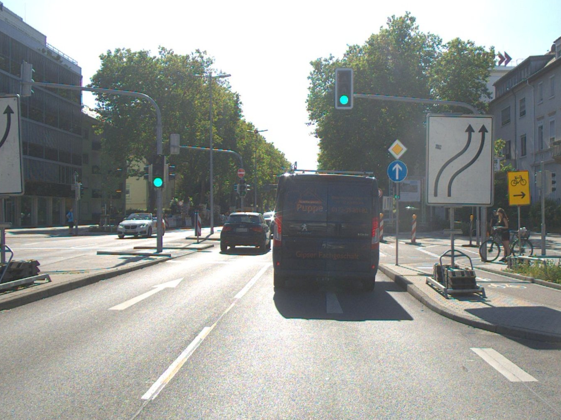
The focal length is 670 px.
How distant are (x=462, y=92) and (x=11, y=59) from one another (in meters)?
41.1

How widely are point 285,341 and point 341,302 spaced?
3.74 meters

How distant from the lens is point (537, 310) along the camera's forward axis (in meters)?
9.37

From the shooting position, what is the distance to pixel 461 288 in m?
11.2

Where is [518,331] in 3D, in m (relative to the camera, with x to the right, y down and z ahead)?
(2.95, 1.45, 8.12)

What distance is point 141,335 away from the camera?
317 inches

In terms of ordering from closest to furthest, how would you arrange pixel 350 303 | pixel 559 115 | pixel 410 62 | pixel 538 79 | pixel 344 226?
pixel 350 303 < pixel 344 226 < pixel 559 115 < pixel 538 79 < pixel 410 62

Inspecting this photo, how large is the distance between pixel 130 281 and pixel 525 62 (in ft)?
161

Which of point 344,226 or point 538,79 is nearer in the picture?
point 344,226

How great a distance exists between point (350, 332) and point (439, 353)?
1.41 m

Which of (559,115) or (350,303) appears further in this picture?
(559,115)

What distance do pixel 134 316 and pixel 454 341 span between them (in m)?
4.49

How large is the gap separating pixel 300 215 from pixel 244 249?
47.7ft

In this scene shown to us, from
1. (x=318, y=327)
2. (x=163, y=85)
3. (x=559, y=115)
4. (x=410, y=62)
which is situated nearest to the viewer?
(x=318, y=327)

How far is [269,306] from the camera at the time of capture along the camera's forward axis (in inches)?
412

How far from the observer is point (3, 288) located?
1093 centimetres

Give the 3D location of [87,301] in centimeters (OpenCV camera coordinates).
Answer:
(-313, 142, 1109)

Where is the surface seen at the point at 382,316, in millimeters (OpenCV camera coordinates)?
(1483, 1480, 9650)

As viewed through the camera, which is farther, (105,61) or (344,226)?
(105,61)

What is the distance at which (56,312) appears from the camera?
32.4 ft

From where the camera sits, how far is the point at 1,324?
8854 millimetres

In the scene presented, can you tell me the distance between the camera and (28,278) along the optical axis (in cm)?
1171

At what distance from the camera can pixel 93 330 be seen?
8.13 metres
